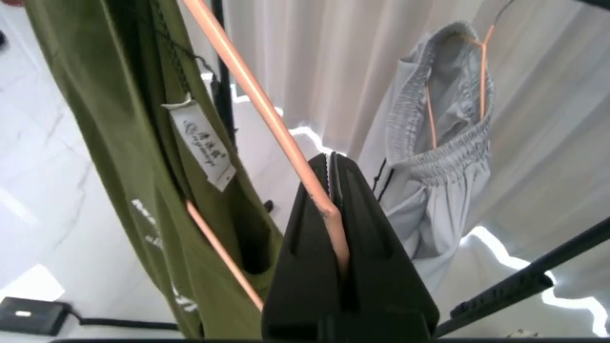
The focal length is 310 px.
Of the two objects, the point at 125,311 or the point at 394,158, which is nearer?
the point at 394,158

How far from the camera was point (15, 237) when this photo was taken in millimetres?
1152

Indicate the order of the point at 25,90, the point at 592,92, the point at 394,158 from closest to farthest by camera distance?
the point at 394,158 → the point at 592,92 → the point at 25,90

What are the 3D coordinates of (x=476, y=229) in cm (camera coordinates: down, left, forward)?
(25.3, -73.1, 129.2)

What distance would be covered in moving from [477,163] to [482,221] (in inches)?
42.21

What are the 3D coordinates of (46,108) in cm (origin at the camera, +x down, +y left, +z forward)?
(-32.0, 134.7, 158.7)

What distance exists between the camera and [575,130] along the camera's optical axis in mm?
846

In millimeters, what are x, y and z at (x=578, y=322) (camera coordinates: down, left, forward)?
(605, -1082, 1191)

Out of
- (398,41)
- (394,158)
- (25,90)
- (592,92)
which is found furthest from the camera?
(25,90)

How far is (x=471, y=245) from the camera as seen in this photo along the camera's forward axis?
1.371 meters

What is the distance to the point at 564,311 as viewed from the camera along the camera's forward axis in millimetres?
1215

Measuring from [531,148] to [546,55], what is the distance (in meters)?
0.292

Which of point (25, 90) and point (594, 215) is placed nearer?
point (594, 215)

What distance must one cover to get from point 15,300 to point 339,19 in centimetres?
147.6

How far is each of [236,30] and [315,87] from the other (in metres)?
0.445

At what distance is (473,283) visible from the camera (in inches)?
49.49

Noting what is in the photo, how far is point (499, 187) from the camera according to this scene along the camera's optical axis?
1.112 m

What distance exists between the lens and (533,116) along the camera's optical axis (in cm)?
89.7

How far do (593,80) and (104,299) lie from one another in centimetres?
160.0

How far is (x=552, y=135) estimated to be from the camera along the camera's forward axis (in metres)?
0.891

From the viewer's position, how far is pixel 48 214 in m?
1.228

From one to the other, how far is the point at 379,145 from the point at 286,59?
0.891m

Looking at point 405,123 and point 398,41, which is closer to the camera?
point 405,123
